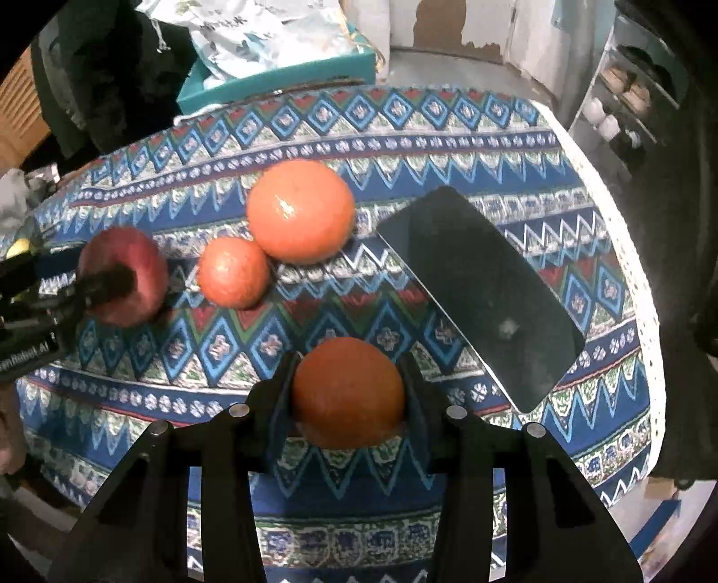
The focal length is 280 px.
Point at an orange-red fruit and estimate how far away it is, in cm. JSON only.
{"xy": [300, 207], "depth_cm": 14.2}
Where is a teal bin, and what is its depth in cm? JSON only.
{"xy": [357, 65], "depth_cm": 34.8}
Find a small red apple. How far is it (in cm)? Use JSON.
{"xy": [125, 245], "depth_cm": 13.1}
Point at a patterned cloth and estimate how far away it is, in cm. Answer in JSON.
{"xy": [335, 515], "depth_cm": 10.8}
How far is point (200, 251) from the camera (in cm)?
19.4
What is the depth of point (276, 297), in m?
0.178
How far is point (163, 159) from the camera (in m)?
0.227
